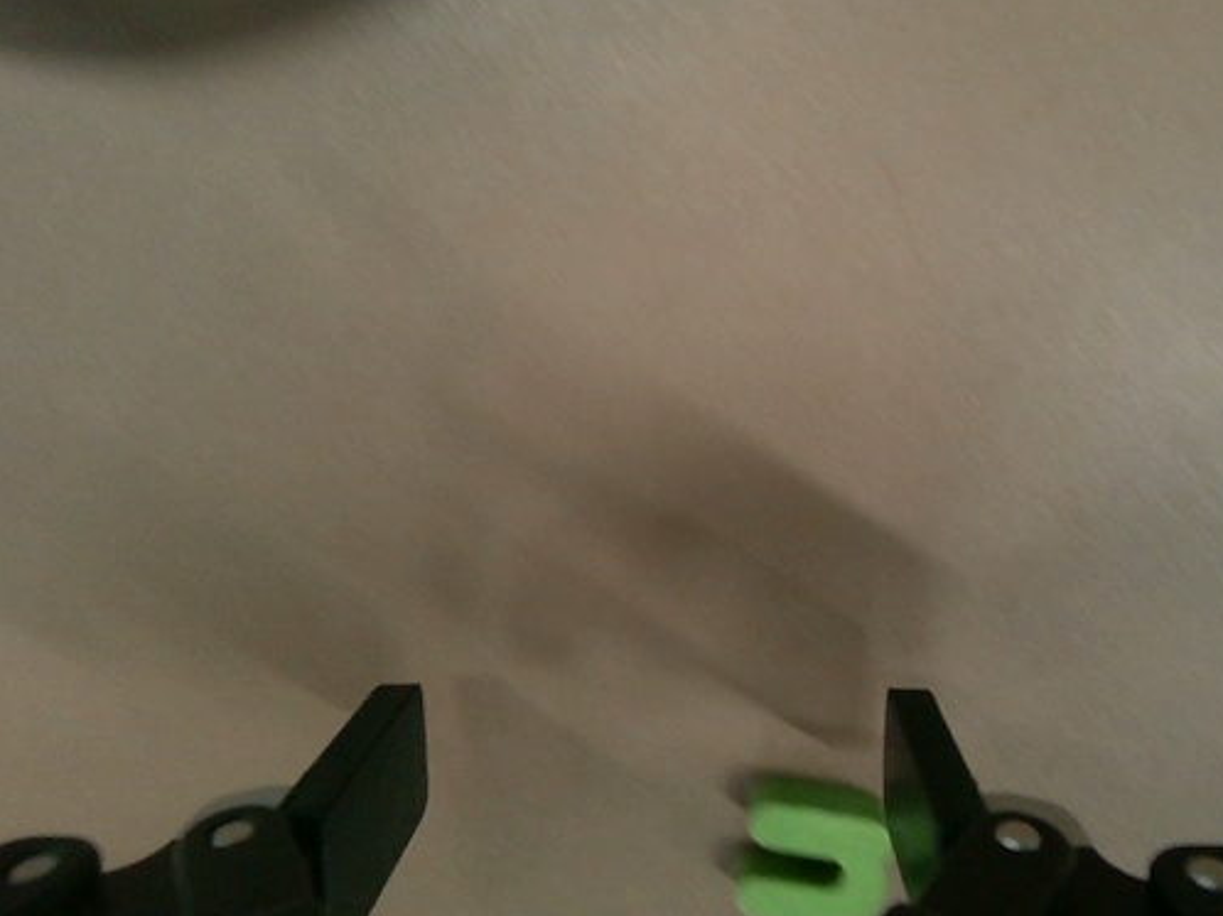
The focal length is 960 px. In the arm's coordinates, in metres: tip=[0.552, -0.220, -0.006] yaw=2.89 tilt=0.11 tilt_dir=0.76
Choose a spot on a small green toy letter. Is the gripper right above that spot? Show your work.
Small green toy letter: at (811, 875)
Going straight down, the gripper lands at: (654, 751)
Error right in the picture ≈ 0.028 m
Error up in the picture ≈ -0.022 m
Picture right, in the arm's axes = (cos(yaw), sin(yaw)) = (cos(2.89), sin(2.89)) = (-0.969, 0.249)
Picture up, in the arm's axes = (-sin(yaw), cos(yaw)) = (-0.249, -0.969)
Move = error right * picture right + error up * picture up = 0.028 * (-0.969, 0.249) + (-0.022) * (-0.249, -0.969) = (-0.022, 0.028) m
Goal = tip + move = (0.552, -0.220) + (-0.022, 0.028) = (0.530, -0.192) m
Distance to move = sqrt((-0.022)^2 + 0.028^2) = 0.036 m
Lined up (within 0.02 m)? 0.036 >= 0.02, so no
